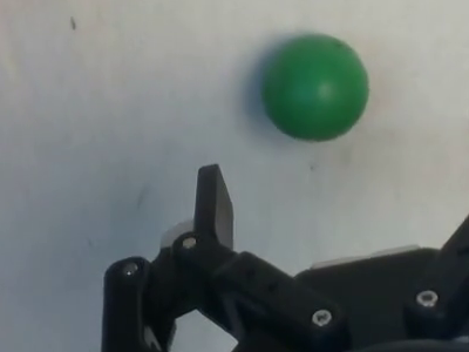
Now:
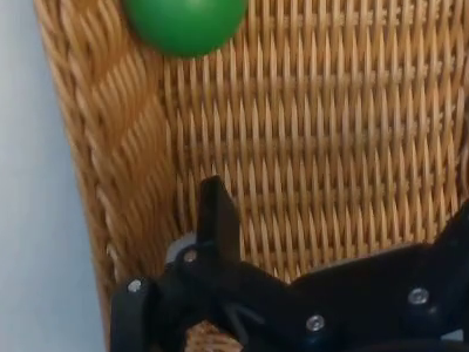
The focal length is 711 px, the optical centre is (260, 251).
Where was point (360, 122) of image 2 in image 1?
out of view
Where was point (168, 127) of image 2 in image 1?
out of view
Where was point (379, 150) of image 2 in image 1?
out of view
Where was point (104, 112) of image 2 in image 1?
out of view
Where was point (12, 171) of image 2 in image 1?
out of view
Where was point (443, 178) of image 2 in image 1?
out of view
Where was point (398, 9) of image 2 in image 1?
out of view
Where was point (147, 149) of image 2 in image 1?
out of view
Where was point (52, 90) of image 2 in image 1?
out of view
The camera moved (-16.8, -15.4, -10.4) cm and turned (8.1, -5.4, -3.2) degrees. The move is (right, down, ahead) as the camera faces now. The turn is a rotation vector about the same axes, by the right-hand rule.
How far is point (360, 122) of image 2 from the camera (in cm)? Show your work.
Same point in image 1: out of view, so can't triangulate
Estimated depth ≈ 30.3 cm
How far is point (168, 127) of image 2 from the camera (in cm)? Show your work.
Same point in image 1: out of view, so can't triangulate
Estimated depth ≈ 30.3 cm
